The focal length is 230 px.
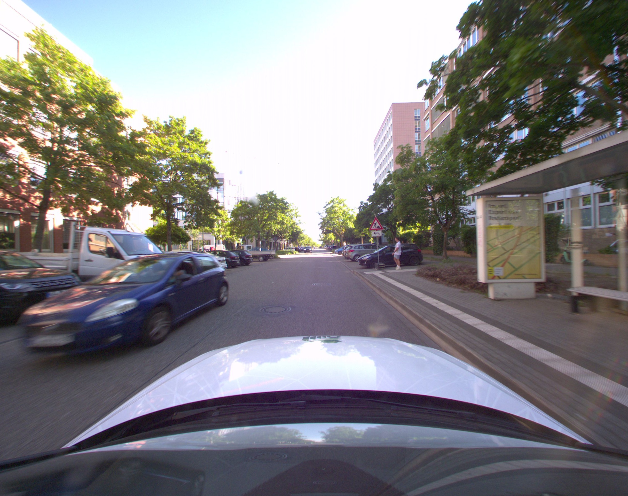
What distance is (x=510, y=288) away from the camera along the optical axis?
17.2ft

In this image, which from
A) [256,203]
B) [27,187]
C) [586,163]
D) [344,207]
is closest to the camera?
[586,163]

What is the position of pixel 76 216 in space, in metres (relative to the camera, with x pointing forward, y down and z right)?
(17.52, -2.22, -18.04)

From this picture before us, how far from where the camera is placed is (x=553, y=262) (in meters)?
11.9

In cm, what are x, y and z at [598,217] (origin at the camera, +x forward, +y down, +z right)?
(1469, -177, 1749)

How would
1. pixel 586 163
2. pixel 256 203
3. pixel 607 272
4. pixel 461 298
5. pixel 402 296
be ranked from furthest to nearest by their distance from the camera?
pixel 256 203 > pixel 607 272 > pixel 402 296 > pixel 461 298 > pixel 586 163

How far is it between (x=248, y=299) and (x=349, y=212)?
158 feet

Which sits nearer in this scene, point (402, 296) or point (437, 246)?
point (402, 296)

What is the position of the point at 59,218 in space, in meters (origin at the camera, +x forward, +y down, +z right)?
(16.35, -1.93, -18.02)

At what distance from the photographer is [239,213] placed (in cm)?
3159

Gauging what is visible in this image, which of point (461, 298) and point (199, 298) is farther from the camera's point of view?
point (461, 298)

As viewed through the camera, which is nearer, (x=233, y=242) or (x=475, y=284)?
(x=475, y=284)

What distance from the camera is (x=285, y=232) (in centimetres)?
6292

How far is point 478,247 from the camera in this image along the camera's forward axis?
534 centimetres

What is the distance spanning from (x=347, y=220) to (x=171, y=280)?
43.4 meters

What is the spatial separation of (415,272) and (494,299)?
16.8 ft

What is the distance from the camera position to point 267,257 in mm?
27250

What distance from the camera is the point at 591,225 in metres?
15.0

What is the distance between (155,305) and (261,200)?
31357 mm

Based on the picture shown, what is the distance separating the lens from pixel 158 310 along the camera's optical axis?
4008 millimetres

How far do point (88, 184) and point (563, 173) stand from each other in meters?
15.5

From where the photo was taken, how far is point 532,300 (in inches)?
198

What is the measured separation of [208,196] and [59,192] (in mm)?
8974
